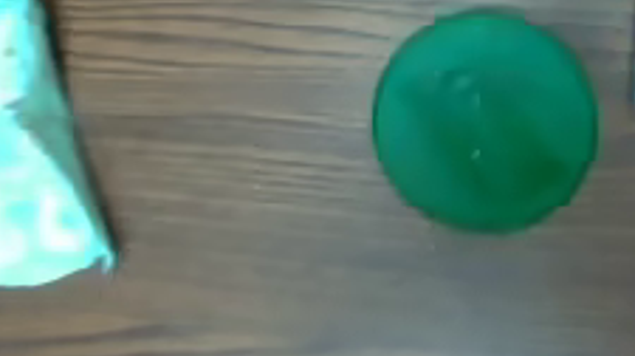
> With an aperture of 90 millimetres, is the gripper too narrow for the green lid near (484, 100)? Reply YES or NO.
NO
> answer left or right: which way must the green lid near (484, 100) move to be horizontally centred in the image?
left
